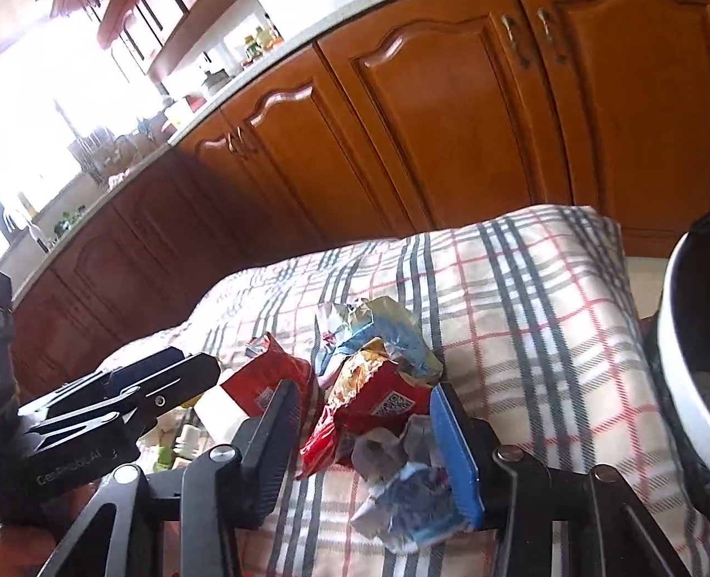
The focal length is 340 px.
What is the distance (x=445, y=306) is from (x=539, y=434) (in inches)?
4.37

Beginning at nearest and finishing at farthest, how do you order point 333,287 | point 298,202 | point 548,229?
point 548,229 < point 333,287 < point 298,202

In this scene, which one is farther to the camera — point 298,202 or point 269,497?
point 298,202

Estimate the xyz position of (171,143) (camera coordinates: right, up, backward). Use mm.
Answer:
(-737, 584, -1134)

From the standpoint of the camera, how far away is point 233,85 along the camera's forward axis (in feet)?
2.583

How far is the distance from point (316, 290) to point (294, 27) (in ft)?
3.250

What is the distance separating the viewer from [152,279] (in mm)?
1161

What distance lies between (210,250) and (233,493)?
1412 mm

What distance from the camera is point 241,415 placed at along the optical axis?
0.211m

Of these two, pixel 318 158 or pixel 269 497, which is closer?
pixel 269 497

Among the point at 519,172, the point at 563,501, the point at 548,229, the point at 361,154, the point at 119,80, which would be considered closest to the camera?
the point at 563,501

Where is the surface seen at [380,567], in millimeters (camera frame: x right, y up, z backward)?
(12, -135, -123)

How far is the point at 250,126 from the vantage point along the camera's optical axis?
88.8 cm

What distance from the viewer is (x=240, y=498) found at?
6.6cm

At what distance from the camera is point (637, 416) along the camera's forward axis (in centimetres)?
10.6

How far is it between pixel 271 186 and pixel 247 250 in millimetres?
484

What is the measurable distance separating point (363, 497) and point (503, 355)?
0.362 ft

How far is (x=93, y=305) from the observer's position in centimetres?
98.4

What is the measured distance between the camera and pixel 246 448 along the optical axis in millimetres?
80

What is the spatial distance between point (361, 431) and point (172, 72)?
7.213 feet

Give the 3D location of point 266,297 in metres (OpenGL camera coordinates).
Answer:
(-0.098, -0.010, -0.369)

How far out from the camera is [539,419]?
14.0 cm

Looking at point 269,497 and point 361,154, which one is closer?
point 269,497
